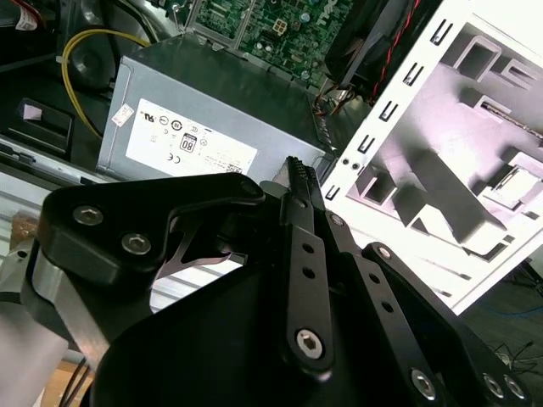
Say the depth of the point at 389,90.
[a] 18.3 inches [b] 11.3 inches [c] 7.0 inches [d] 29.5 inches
c
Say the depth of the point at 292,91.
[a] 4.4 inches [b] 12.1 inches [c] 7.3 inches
b
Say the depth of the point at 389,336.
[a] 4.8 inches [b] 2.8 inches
b
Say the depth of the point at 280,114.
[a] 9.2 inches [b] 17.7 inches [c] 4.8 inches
a
